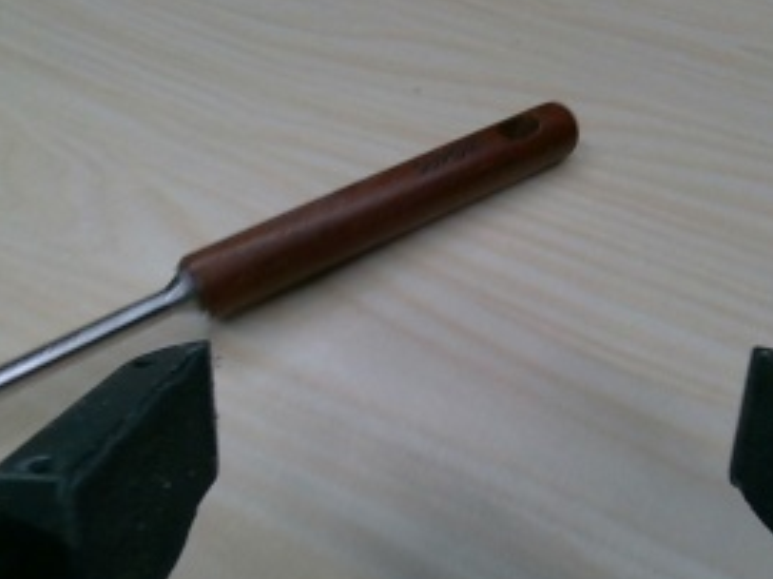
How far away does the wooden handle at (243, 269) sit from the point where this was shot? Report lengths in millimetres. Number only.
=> 158
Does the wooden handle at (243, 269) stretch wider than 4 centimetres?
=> no
